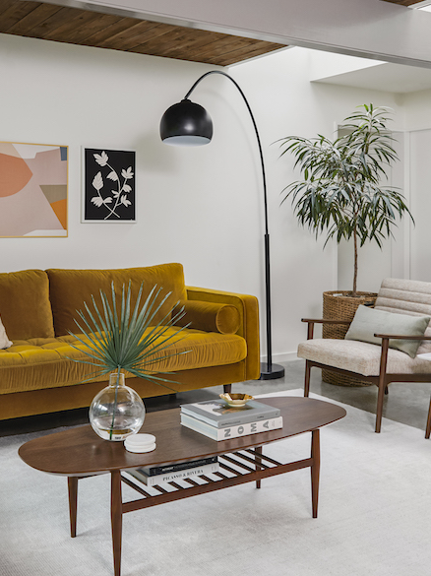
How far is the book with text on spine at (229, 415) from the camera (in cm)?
253.5
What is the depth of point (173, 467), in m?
2.307
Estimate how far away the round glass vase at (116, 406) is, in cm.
237.3
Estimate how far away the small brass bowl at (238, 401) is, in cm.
263.9
